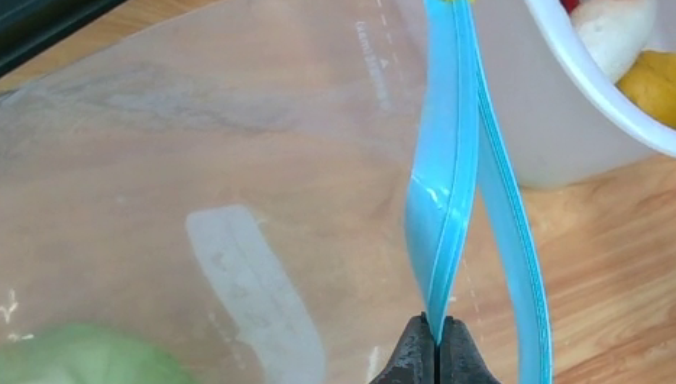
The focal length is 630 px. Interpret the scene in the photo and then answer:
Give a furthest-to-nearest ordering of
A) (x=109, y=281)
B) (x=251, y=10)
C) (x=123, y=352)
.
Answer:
(x=251, y=10) → (x=109, y=281) → (x=123, y=352)

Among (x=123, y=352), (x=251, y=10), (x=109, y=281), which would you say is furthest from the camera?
(x=251, y=10)

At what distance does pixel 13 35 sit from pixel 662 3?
450 mm

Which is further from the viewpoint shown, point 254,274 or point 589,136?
point 254,274

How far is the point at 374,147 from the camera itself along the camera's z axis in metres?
0.398

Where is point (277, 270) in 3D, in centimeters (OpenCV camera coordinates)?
(-3.3, 4.4, 35.7)

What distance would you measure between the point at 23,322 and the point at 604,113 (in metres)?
0.286

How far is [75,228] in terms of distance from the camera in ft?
1.094

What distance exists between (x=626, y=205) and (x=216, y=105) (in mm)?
299

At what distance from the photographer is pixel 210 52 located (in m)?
0.383

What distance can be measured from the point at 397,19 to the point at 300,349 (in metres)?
0.227

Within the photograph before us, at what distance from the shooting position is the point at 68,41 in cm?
36.1

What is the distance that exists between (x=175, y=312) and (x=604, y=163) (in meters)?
0.242

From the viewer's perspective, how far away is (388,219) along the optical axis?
0.386m

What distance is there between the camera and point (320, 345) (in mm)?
351

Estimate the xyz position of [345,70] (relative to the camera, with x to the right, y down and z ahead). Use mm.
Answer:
(6, -75, 408)

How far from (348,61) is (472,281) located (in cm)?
16.0

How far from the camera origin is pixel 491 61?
33.4 cm

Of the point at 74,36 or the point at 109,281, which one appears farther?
the point at 74,36

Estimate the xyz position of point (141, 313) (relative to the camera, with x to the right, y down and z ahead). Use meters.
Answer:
(-0.097, 0.062, 0.330)

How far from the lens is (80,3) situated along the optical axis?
35.4 centimetres

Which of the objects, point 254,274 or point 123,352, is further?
point 254,274

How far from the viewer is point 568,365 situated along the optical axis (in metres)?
0.394
